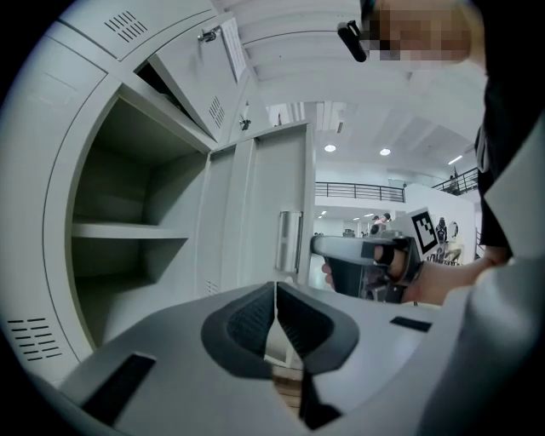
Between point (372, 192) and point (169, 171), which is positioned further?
point (372, 192)

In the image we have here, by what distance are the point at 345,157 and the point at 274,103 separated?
18.113 ft

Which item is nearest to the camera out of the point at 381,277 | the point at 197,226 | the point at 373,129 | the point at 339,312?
the point at 339,312

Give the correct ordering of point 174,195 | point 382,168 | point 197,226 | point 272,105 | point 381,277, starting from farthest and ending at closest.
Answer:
point 382,168 → point 272,105 → point 174,195 → point 197,226 → point 381,277

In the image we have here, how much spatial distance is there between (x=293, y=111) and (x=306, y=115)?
1.849ft

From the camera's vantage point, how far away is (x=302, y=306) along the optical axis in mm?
73

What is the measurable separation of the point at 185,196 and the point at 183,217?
61 mm

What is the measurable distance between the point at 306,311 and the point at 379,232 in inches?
6.95

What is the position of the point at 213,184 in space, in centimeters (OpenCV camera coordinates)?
(-14.0, -7.8, 27.9)

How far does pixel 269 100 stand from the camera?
47.84 inches

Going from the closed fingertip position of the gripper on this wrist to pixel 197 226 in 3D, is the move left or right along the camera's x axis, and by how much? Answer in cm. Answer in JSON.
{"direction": "left", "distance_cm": 18.3}

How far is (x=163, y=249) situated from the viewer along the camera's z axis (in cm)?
32.7

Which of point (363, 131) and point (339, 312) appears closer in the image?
point (339, 312)

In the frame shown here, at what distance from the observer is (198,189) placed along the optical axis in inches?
12.11

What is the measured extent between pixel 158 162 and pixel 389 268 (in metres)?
0.688

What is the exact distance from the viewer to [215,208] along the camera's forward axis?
264mm

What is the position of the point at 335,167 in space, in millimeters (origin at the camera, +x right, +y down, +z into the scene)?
(3014, -2480, 5709)

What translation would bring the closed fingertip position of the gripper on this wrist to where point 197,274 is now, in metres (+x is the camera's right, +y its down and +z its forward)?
(-0.189, 0.081, 0.155)

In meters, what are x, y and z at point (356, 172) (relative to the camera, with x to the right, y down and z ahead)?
(3.925, -2.158, 5.297)

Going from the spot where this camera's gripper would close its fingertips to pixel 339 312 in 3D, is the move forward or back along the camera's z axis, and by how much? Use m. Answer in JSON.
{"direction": "back", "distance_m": 0.055}

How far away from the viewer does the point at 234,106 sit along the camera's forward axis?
0.338 m

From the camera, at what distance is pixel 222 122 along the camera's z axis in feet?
0.984

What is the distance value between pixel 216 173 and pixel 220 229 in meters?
0.135

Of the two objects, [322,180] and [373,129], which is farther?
[322,180]

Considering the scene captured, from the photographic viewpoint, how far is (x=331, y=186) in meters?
5.691

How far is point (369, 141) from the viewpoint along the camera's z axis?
4149mm

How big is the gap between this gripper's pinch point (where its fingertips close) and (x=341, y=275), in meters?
0.114
